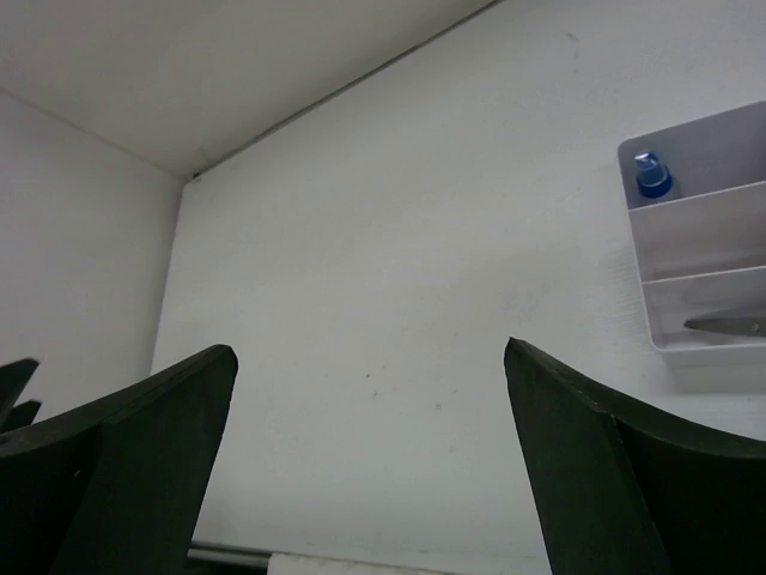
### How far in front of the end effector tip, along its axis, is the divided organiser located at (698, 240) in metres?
The forward offset of the divided organiser from the gripper's fingertips along the gripper's axis is 0.185 metres.

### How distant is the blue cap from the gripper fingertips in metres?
From the fingertips, the distance to the blue cap comes to 0.301 metres.

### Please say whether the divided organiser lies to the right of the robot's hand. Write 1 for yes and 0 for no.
1

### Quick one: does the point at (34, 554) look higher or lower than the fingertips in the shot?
The point at (34, 554) is lower in the shot.

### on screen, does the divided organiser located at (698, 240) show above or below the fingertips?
In the camera image, the divided organiser located at (698, 240) is above the fingertips.

